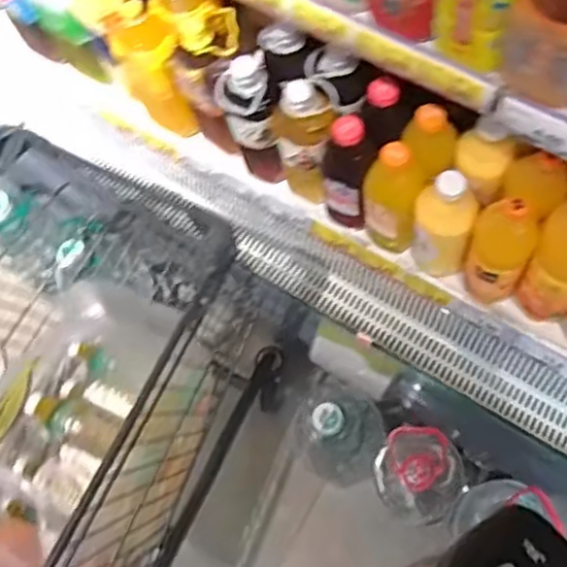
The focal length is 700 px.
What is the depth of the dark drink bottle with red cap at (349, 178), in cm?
109.0
